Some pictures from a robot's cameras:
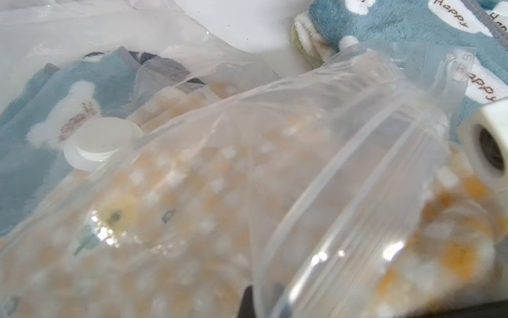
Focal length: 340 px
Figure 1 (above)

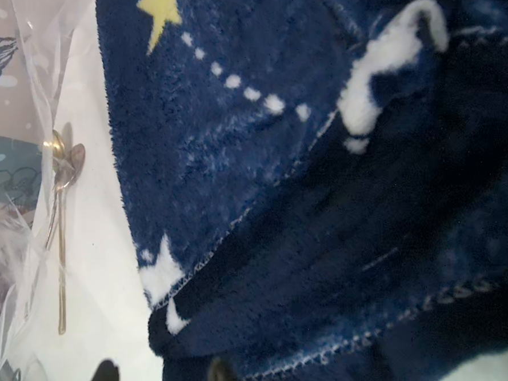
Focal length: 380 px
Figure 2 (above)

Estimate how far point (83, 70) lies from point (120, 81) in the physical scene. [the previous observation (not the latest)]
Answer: 0.038 m
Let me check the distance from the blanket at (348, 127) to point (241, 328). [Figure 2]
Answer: 0.100 m
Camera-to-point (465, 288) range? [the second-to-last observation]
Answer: 0.148 m
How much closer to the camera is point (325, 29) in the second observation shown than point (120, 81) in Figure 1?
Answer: 0.174 m
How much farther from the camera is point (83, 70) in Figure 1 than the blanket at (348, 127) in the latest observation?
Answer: 0.190 m
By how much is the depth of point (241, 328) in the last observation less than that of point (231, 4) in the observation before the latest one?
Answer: 0.285 m
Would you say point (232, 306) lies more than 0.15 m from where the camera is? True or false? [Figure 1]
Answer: True
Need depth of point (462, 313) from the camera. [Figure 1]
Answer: 0.130 m
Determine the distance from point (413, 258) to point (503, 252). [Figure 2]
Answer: 0.026 m
